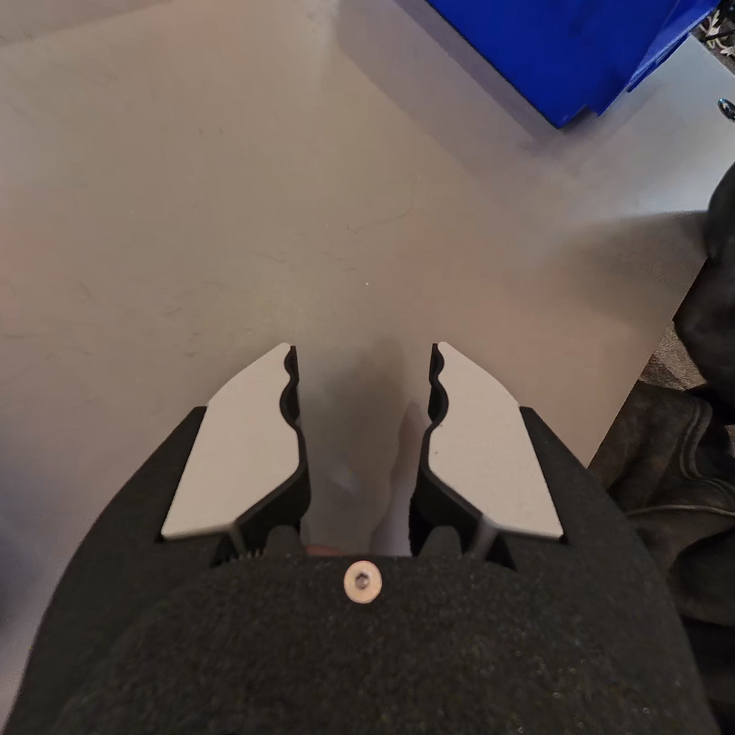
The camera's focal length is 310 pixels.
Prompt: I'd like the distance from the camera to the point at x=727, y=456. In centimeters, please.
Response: 28.9

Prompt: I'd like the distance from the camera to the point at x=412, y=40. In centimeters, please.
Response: 26.1

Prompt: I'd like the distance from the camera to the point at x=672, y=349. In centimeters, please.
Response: 123.2

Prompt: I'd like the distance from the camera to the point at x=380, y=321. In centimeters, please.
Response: 18.8

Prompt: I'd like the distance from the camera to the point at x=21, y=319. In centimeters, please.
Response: 14.5

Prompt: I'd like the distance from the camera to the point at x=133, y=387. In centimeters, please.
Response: 14.8

